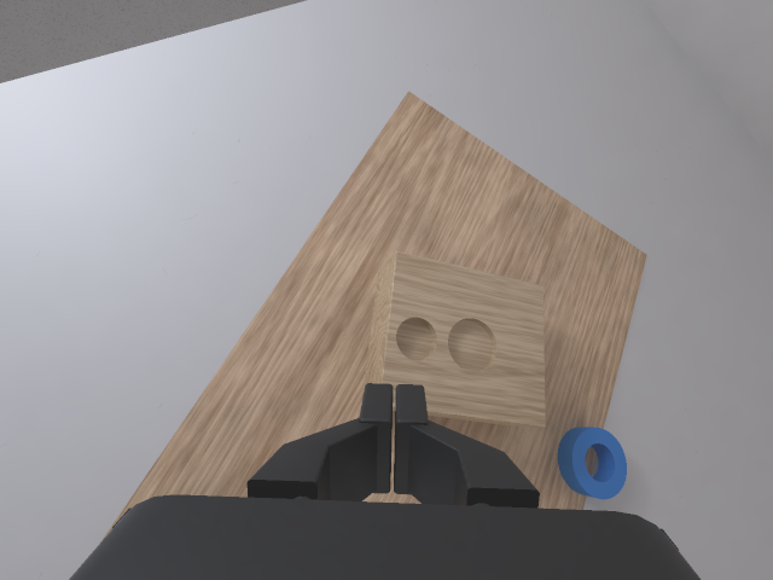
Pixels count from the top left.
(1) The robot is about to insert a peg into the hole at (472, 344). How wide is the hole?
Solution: 4.3 centimetres
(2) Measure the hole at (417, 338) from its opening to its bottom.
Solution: 1.0 centimetres
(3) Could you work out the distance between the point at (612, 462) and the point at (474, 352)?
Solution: 17.6 centimetres
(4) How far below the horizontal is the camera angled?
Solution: 66°
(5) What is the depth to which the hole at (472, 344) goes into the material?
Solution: 0.7 centimetres
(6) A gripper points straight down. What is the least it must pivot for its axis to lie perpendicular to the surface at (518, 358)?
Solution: 0°
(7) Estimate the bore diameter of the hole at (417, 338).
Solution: 3.3 centimetres
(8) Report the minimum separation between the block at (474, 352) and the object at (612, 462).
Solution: 5.5 centimetres
